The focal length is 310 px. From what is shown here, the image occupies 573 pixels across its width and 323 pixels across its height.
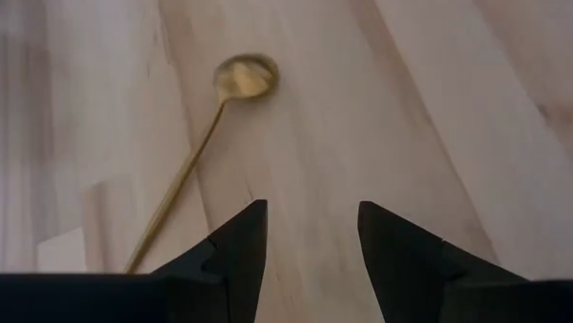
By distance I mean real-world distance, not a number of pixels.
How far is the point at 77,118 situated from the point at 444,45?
25.9 centimetres

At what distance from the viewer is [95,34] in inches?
10.02

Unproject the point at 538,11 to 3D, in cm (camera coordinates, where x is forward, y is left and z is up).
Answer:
(16.1, -13.2, 7.9)

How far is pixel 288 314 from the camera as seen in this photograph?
16.1cm

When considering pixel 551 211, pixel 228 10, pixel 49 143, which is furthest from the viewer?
pixel 49 143

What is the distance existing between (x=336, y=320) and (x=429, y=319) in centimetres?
10.2

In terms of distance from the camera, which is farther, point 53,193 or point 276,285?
point 53,193

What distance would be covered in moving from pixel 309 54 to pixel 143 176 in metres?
0.135

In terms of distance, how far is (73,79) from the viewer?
0.818 ft

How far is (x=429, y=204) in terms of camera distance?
155 millimetres

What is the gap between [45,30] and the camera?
0.274m

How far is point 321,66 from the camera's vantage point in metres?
0.189

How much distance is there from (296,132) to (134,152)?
0.115m

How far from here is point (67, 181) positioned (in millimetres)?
226

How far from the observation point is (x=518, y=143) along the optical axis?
14.9cm

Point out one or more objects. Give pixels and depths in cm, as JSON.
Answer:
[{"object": "spoon", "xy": [211, 133], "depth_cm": 19.9}]

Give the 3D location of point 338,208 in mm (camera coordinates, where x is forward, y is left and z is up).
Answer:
(167, -28, -25)

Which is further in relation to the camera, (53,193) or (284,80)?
(53,193)
